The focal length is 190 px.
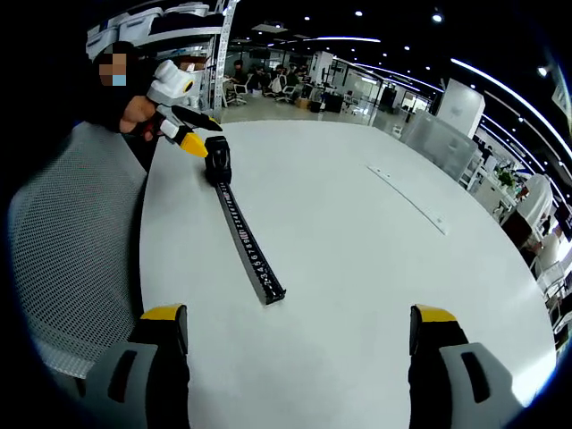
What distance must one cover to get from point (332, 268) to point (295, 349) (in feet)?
0.402

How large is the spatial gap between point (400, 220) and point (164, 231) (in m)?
0.450

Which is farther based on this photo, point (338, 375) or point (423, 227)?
point (423, 227)

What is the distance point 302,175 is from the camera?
1.368 ft

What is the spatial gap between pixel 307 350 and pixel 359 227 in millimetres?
225

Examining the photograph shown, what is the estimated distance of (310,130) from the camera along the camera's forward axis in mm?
682

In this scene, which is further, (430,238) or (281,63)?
(281,63)

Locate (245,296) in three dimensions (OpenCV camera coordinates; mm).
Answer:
(-56, 91, 207)

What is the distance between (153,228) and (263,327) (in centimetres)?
23.0

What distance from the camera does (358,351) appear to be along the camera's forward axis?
0.563 feet

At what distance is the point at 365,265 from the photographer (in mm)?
265

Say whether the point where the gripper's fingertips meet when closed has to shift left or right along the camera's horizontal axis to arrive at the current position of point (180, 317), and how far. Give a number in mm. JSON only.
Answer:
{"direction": "left", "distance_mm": 67}

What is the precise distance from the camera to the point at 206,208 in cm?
29.9

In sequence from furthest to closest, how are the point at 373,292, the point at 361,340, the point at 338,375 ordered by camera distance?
the point at 373,292 → the point at 361,340 → the point at 338,375

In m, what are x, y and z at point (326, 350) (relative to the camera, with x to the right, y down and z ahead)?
(0.038, 0.145, 0.172)

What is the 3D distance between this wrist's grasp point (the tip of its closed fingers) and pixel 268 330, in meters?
0.088

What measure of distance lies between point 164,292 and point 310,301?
0.607 feet

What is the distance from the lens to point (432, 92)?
3.444m

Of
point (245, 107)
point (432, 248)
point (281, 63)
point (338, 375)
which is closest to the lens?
point (338, 375)

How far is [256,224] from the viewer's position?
0.292 metres

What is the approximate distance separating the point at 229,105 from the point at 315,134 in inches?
150.83

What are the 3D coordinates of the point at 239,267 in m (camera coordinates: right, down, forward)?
(-0.068, 0.062, 0.234)

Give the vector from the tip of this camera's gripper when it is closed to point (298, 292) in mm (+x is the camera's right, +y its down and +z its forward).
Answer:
(3, 28, 96)

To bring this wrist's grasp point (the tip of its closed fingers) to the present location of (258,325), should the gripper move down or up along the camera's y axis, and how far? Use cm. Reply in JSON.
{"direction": "down", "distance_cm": 5.6}

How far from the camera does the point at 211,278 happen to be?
0.705ft

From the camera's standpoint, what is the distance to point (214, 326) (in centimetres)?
17.3
